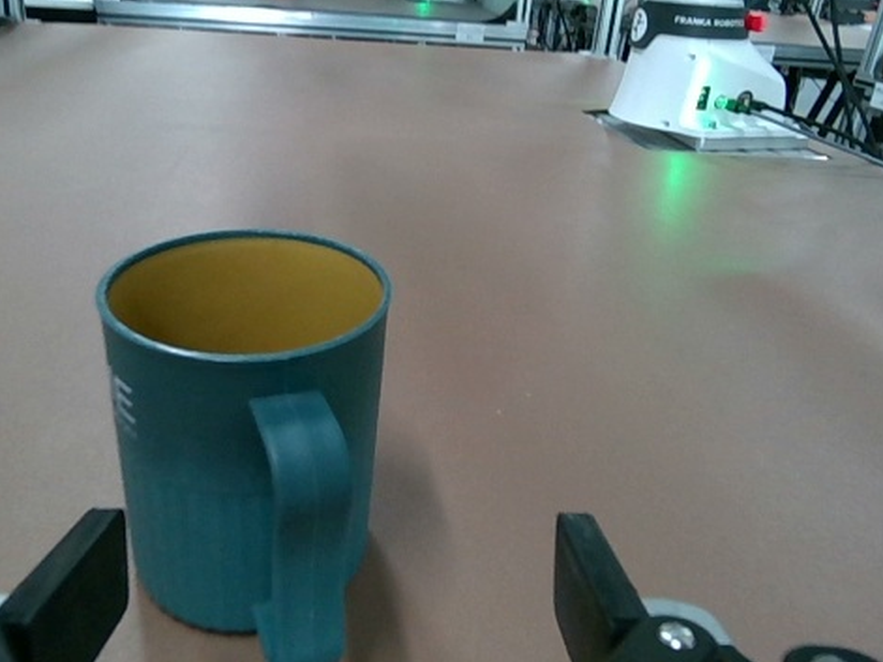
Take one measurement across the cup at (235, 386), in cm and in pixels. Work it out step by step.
Real size ≈ 11.9 cm
Opposite edges: (212, 628), (250, 232)
Size in the image = sqrt((250 - 212)^2 + (628 - 232)^2) = 398 px
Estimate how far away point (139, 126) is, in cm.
72.9
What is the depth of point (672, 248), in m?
0.520
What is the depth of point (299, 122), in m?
0.797
